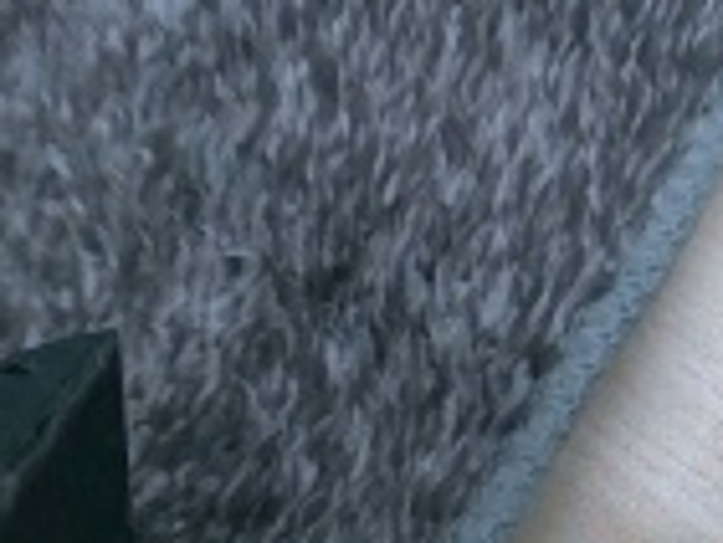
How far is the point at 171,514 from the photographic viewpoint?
0.102 metres

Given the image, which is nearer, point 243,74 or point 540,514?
point 540,514

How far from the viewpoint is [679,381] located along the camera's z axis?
127 millimetres

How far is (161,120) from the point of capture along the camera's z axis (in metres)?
0.134

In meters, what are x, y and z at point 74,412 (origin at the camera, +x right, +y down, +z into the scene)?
(-0.021, 0.011, 0.083)

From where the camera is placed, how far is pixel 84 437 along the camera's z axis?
0.085m

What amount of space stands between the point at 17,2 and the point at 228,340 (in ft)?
0.213

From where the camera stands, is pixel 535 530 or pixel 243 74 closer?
pixel 535 530

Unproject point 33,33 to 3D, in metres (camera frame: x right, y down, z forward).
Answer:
(-0.042, -0.030, 0.146)

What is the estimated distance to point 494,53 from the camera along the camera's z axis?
138 mm

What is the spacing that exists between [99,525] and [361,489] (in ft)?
0.080

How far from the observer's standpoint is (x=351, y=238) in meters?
0.120

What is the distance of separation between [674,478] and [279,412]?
4.6 cm

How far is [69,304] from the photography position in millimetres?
119

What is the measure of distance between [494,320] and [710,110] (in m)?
0.047

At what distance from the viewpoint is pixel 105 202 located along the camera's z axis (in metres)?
0.127

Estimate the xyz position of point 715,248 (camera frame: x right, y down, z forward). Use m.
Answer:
(0.043, -0.003, 0.135)

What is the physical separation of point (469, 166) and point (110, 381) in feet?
0.170

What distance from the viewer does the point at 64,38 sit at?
0.476 ft

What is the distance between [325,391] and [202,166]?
3.5 centimetres
